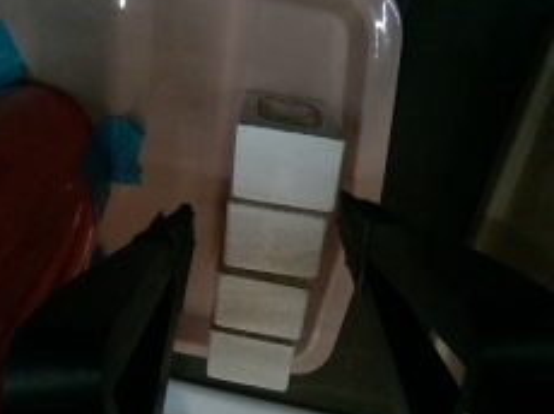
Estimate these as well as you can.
Along its longest axis, the white sushi roll measures 3 cm.
For the red cup versus the tan-pink board, closer to the camera is the red cup.
From the tan-pink board near (227,34) to the white sushi roll near (275,251) it is 7 cm.
